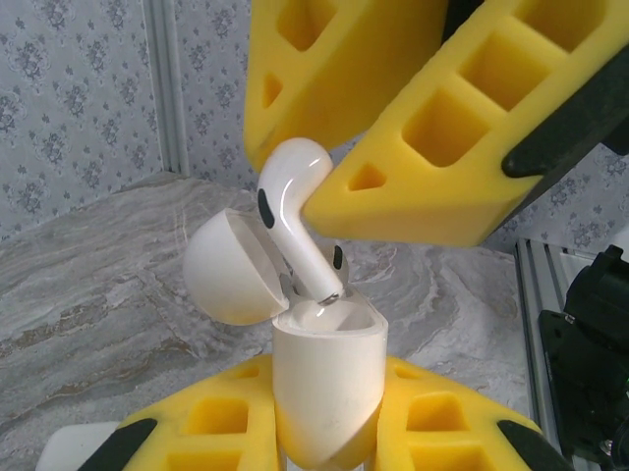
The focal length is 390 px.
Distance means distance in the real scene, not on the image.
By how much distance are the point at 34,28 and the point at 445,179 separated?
2.346 feet

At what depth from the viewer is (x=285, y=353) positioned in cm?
6.5

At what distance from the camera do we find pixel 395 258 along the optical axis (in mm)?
592

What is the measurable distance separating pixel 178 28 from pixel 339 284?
0.835 metres

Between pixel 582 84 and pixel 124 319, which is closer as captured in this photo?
pixel 582 84

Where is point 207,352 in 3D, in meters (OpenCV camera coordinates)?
(-0.117, 0.122, 0.403)

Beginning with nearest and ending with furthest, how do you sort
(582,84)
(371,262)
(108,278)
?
1. (582,84)
2. (108,278)
3. (371,262)

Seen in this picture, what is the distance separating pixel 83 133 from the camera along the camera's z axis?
65.9 cm

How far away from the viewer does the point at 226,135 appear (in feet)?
2.663

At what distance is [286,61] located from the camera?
7.3 cm

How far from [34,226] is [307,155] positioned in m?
0.703

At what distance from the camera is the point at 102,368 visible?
374 millimetres

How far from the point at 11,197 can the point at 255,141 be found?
671mm

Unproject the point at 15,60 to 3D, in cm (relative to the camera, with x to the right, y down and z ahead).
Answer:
(-42.8, -24.8, 53.7)

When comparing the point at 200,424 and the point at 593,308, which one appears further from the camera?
the point at 593,308

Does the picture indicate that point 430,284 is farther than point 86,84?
No

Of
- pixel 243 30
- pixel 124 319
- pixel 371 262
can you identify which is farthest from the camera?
pixel 243 30

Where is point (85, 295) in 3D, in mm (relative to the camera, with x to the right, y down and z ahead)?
(-282, 72, 463)

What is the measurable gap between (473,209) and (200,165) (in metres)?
0.877

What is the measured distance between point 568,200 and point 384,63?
0.673m

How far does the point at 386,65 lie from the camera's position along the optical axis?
0.284ft

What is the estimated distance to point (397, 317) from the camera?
1.558 feet

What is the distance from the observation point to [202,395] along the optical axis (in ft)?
0.227
